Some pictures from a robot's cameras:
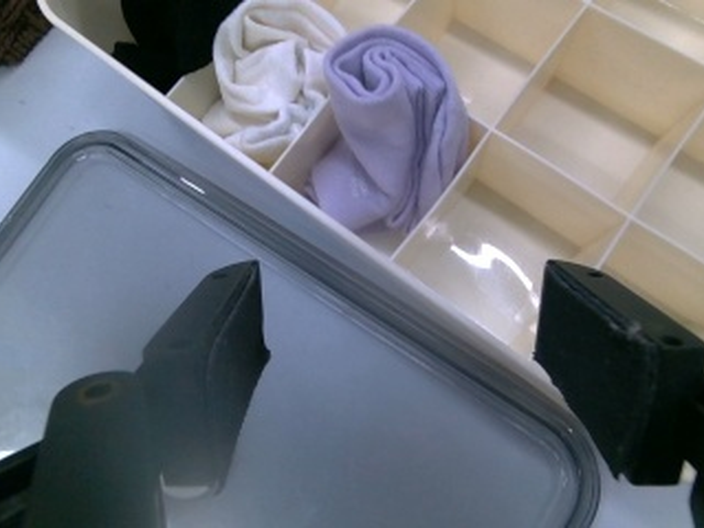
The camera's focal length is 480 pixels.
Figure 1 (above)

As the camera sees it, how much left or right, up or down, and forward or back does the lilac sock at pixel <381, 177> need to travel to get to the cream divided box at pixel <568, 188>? 6.8 centimetres to the right / 0.6 centimetres down / 1.0 centimetres back
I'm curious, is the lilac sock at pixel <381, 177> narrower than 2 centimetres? No
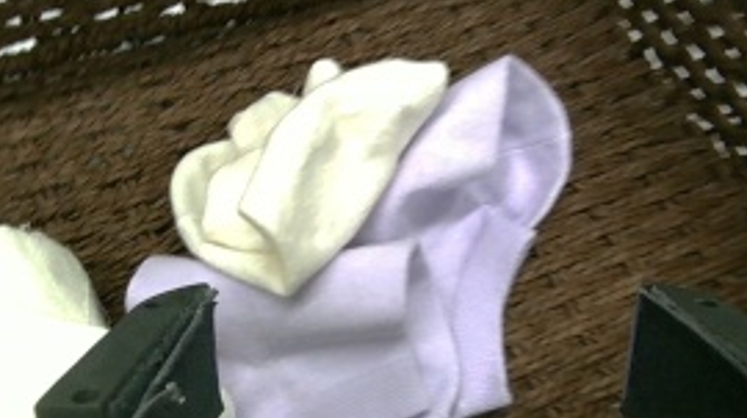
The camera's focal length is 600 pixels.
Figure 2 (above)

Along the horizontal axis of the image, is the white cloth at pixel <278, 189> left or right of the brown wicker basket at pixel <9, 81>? Right
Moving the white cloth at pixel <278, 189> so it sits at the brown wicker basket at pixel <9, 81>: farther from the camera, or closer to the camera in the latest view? Farther
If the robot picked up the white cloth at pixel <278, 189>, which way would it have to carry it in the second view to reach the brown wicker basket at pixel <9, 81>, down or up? Up
